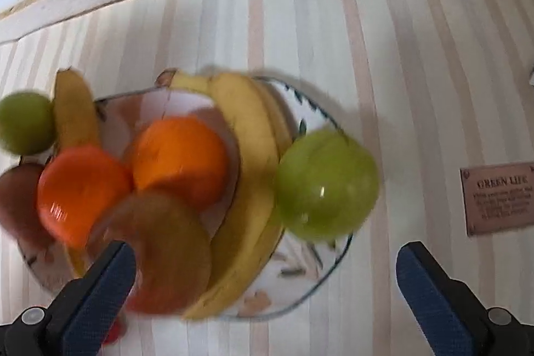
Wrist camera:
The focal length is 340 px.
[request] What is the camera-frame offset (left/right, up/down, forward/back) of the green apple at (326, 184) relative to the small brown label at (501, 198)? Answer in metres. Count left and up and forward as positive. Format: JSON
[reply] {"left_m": 0.145, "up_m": 0.019, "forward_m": -0.045}
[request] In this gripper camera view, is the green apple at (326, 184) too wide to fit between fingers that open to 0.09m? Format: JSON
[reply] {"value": false}
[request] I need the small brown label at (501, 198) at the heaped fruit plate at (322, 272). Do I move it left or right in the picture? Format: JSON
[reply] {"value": "left"}
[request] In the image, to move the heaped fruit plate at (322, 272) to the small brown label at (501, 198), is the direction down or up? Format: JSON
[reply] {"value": "up"}
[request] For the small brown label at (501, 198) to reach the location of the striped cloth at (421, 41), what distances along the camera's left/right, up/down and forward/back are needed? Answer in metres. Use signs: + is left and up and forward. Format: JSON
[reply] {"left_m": 0.045, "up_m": 0.124, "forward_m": 0.045}
